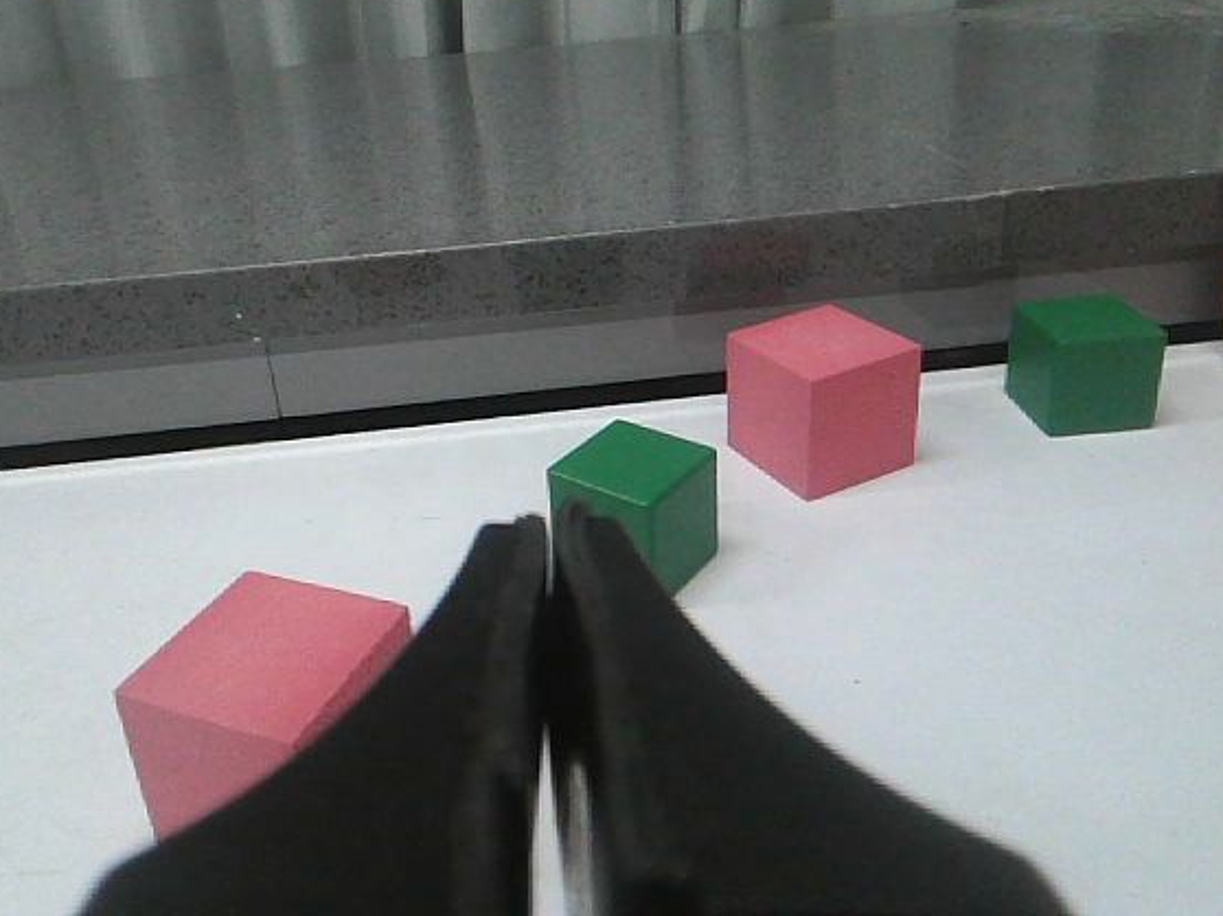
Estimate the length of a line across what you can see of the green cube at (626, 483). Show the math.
True size ~ 6.8 cm
Edge pixels: (571, 452), (718, 535)
Size in the image = sqrt((718 - 571)**2 + (535 - 452)**2) = 169 px
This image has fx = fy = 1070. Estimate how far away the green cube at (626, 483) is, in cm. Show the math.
Depth = focal length * true size / size in the image = 1070 * 6.8 / 169 = 43.1 cm
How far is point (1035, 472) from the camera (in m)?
0.476
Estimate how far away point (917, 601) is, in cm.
40.4
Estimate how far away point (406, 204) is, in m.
0.606
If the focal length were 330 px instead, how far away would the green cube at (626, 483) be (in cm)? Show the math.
Depth = focal length * true size / size in the image = 330 * 6.8 / 169 = 13.3 cm
